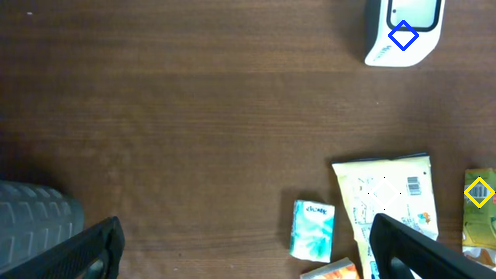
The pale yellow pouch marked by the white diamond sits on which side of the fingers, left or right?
right
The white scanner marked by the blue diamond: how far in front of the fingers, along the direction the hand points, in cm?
31.3 cm
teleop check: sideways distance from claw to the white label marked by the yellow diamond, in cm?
right 32.4 cm
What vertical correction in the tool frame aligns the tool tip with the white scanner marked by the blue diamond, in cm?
up 5.0 cm
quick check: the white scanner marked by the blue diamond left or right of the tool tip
right
